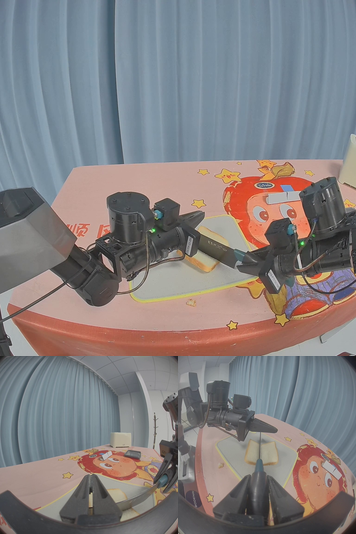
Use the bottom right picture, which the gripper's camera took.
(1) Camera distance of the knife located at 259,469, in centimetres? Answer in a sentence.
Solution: Seen from the camera, the knife located at 259,469 lies at a depth of 7.3 cm.
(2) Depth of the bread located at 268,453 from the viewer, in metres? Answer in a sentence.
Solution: Measured from the camera, the bread located at 268,453 is 0.176 m away.
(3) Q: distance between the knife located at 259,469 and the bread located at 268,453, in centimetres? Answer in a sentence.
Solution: The distance separating the knife located at 259,469 and the bread located at 268,453 is roughly 10.4 cm.
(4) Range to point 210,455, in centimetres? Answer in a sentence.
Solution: The distance from the camera to point 210,455 is 13.8 cm.
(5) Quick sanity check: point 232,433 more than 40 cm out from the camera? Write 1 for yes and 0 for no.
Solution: 0
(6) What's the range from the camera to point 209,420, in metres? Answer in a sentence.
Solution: From where the picture was taken, point 209,420 is about 0.108 m away.
